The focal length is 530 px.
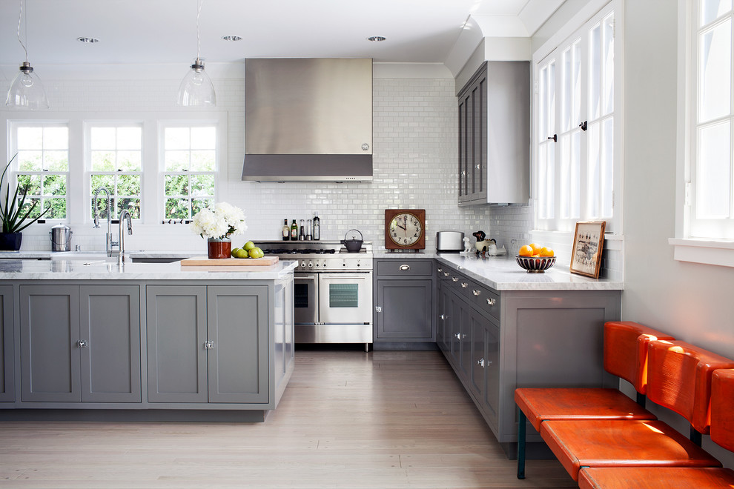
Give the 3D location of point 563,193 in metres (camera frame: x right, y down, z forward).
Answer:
(1.40, -0.36, 3.79)

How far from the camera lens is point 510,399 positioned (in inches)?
110

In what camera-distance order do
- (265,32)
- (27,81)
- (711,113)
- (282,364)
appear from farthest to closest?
(265,32)
(282,364)
(27,81)
(711,113)

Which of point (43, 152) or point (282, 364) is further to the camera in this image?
point (43, 152)

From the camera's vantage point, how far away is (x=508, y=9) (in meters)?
4.30

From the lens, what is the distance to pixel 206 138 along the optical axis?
239 inches

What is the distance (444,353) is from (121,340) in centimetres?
278

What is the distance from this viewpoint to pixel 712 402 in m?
1.79

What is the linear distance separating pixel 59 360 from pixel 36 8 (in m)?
2.96

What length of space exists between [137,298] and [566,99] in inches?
124

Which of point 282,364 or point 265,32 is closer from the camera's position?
point 282,364

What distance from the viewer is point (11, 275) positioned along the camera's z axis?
3256 millimetres

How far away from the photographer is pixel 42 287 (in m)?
3.28

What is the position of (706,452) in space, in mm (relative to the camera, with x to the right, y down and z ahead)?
(1328, 812, 2080)

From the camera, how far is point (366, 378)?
438cm

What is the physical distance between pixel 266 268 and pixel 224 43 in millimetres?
2901

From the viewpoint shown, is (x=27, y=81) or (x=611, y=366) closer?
(x=611, y=366)

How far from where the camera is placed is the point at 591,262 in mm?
3121

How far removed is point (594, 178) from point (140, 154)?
4.89m

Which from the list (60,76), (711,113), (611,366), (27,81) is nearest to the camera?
(711,113)

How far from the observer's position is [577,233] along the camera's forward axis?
340 centimetres

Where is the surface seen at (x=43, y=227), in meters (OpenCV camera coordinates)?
(-3.67, -0.20, 6.04)

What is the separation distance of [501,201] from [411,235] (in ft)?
5.21
